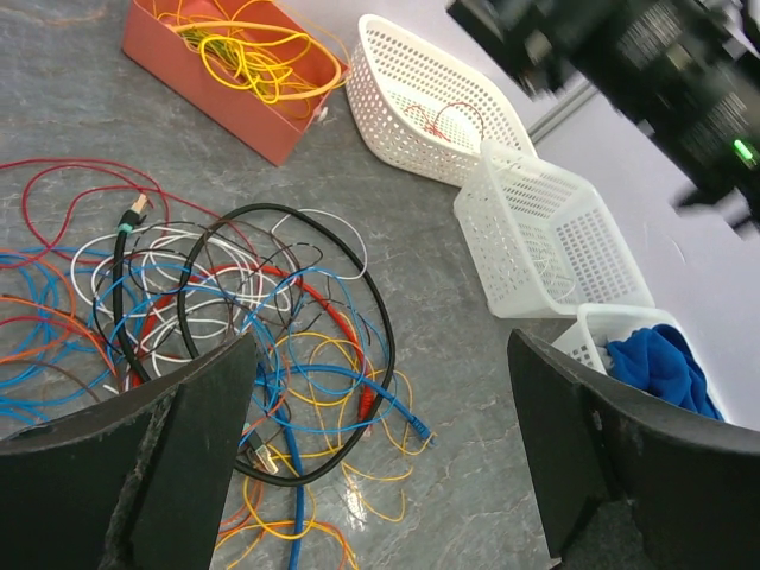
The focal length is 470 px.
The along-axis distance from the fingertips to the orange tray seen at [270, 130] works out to 35.8 cm.
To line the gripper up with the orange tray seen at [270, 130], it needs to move 12.0 cm to the left.
